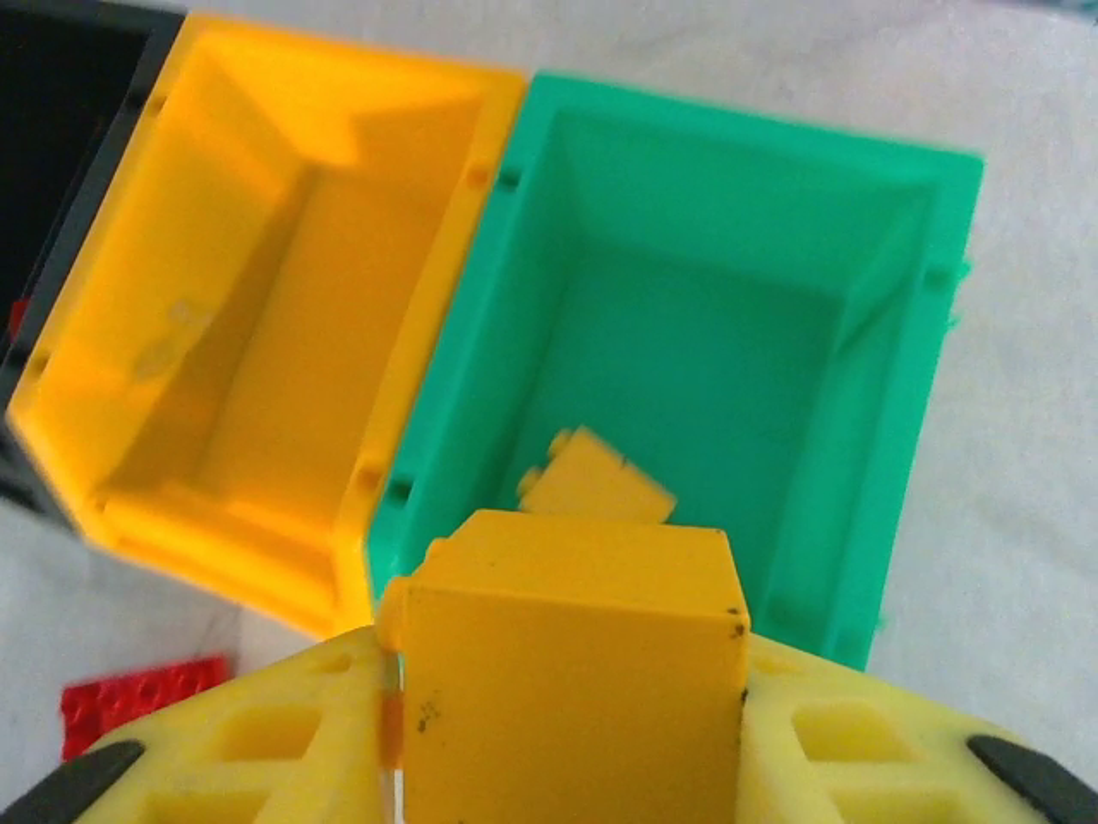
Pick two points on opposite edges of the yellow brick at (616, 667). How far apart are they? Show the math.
Physical size ≈ 3.6 cm
Edge pixels: (402, 667), (747, 667)
Apparent size = 747 - 402 = 345 px
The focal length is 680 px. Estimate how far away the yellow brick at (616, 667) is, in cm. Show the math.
Distance from the camera = focal length * physical size / apparent size = 680 * 3.6 / 345 = 7.1 cm
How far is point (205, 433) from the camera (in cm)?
26.6
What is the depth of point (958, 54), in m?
0.25
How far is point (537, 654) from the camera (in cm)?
7.0
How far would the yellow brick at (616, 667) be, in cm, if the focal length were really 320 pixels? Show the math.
Distance from the camera = focal length * physical size / apparent size = 320 * 3.6 / 345 = 3.3 cm
